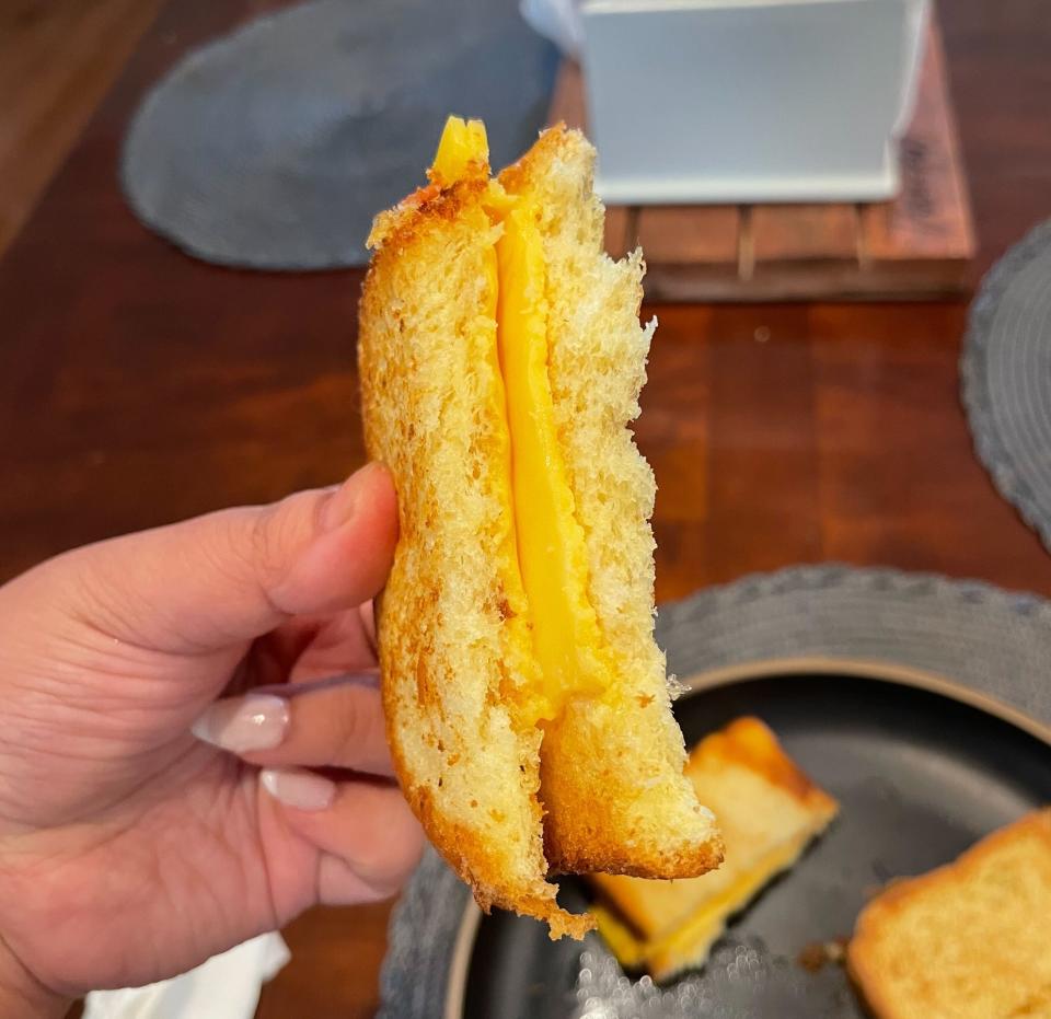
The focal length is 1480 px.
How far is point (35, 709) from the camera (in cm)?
25.7
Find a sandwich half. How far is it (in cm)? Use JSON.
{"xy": [523, 534], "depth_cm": 21.9}
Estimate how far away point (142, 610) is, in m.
0.252
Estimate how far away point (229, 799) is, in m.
0.299
